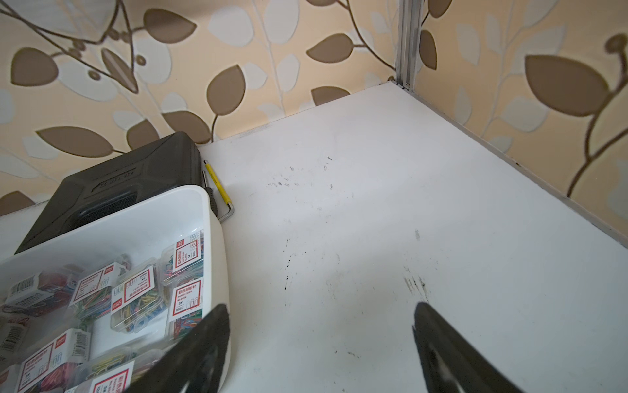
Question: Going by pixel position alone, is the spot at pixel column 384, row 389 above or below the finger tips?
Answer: Below.

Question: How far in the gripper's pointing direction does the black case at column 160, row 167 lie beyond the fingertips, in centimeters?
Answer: Approx. 28 centimeters.

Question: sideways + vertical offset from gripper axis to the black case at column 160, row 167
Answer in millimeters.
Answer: Left 272 millimeters, then down 42 millimeters.

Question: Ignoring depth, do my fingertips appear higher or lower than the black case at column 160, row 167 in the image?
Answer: Lower.

